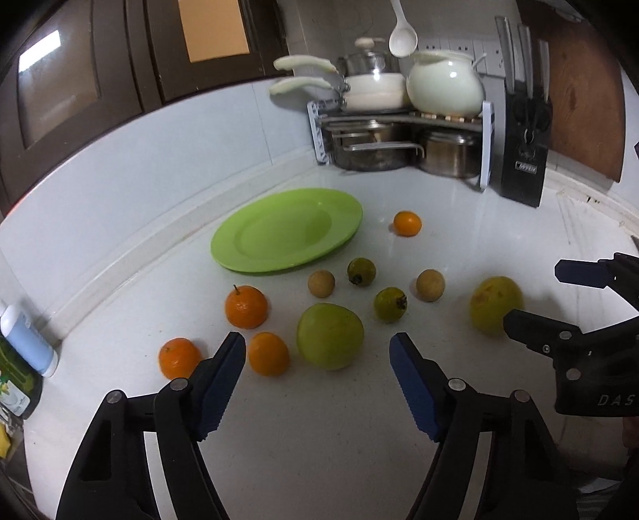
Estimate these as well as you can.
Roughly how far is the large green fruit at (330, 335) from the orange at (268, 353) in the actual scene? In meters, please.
0.050
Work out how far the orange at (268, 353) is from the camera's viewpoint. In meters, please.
0.169
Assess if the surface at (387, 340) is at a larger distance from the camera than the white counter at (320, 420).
Yes.
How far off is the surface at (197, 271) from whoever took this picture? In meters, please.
0.320
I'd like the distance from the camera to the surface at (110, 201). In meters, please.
0.288
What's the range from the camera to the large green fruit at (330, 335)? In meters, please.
0.154
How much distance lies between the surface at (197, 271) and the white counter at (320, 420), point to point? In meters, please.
0.264
